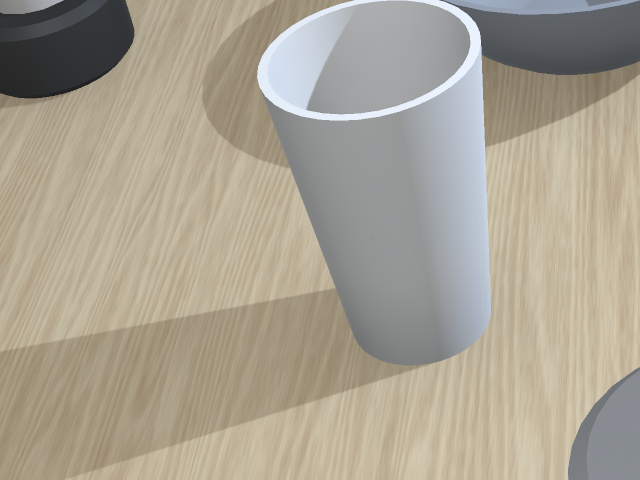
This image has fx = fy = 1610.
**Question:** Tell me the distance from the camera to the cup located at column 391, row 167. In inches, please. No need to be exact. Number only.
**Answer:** 18

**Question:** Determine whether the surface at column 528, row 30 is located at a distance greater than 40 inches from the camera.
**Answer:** No

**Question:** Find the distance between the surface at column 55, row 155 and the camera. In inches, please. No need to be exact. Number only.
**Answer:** 25

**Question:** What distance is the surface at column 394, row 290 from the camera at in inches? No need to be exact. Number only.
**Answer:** 19

